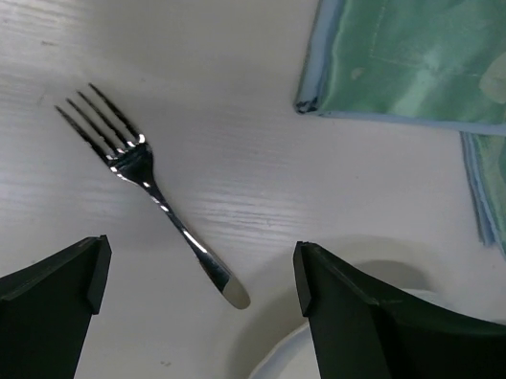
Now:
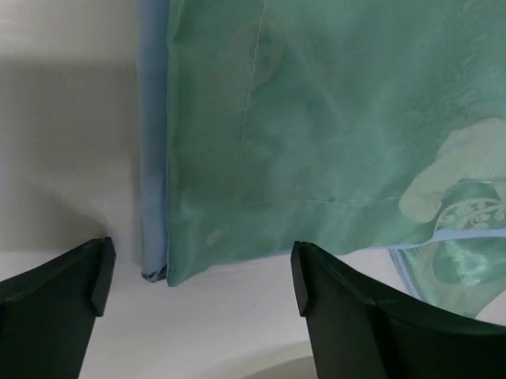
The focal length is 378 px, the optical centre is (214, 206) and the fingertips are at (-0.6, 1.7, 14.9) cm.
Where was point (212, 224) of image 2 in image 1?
[356, 64]
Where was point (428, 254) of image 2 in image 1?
[496, 148]
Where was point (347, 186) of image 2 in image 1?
[447, 54]
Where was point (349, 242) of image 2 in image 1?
[442, 109]
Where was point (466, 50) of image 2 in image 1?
out of view
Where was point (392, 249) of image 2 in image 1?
[466, 133]
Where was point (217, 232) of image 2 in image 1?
[358, 70]
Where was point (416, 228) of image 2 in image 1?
[491, 107]
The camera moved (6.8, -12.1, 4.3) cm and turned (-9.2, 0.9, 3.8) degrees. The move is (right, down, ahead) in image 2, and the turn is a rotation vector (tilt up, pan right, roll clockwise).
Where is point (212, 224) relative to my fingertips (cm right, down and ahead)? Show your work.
In image 1: (356, 64)
Lens distortion: small
With the camera's turn undone = (356, 64) rotated by (9.2, -0.9, -3.8) degrees = (348, -19)
Disparity in y = -19 - 224 = -243 px
Pixels from centre = -19 - 206 = -225 px
Depth = (focal length × move down - pixels from centre × move ahead) / disparity = (378 × (-12.1) - (-225) × 4.3) / (-243) = (-4573.8 - (-967.5)) / (-243) = -3606.3 / (-243) = 14.8 cm
Right of the camera = (x - centre x) × depth / focal length = (212 - 214) × 14.8 / 378 = -0.1 cm
Down from the camera = (y - centre y) × depth / focal length = (224 - 206) × 14.8 / 378 = 0.7 cm
From the fingertips = (right, down, depth) - fingertips = (-0.1, 0.7, 14.8) - (-0.6, 1.7, 14.9) = (0.5, -1.0, -0.1) cm
Between the fingers? maybe
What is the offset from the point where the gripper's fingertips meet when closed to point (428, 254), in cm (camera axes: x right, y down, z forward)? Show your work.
In image 1: (496, 148)
Lens distortion: small
With the camera's turn undone = (496, 148) rotated by (9.2, -0.9, -3.8) degrees = (492, 66)
Disparity in y = 66 - 254 = -188 px
Pixels from centre = 66 - 206 = -140 px
Depth = (focal length × move down - pixels from centre × move ahead) / disparity = (378 × (-12.1) - (-140) × 4.3) / (-188) = (-4573.8 - (-602)) / (-188) = -3971.8 / (-188) = 21.1 cm
Right of the camera ≈ 12.1 cm
Down from the camera ≈ 2.7 cm
From the fingertips = (right, down, depth) - fingertips = (12.1, 2.7, 21.1) - (-0.6, 1.7, 14.9) = (12.7, 1.0, 6.2) cm
Between the fingers? no
